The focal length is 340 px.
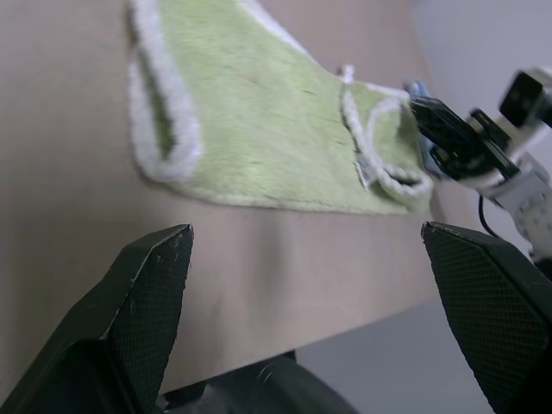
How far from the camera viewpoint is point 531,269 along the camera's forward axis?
68 mm

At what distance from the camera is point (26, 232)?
0.095m

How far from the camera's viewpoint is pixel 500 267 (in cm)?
6.8

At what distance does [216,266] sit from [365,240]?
15.3 centimetres

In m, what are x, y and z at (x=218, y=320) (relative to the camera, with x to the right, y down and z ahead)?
(-0.024, 0.046, 0.139)

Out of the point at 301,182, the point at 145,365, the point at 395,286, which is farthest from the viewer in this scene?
the point at 395,286

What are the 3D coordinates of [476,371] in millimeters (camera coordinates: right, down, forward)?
(44, 36, 74)

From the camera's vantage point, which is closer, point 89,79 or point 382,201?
point 89,79

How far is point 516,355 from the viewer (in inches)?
2.46

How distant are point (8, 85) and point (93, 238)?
0.171 feet

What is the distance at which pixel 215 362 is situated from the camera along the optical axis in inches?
5.22

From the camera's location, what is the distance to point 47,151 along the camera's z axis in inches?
4.11

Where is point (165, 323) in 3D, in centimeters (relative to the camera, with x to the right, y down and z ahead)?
(-2.6, 2.7, 7.9)

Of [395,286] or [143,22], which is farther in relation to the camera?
[395,286]

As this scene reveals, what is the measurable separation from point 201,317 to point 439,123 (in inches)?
10.66

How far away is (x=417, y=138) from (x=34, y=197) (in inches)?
14.01

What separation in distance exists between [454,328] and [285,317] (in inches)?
3.95

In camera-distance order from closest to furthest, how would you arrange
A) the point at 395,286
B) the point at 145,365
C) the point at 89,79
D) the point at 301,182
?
the point at 145,365 < the point at 89,79 < the point at 301,182 < the point at 395,286

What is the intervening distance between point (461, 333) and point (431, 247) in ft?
0.080

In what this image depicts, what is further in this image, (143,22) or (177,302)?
(143,22)

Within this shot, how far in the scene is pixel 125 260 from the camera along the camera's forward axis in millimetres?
70

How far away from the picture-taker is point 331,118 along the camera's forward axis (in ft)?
0.827

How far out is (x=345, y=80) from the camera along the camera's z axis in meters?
0.293
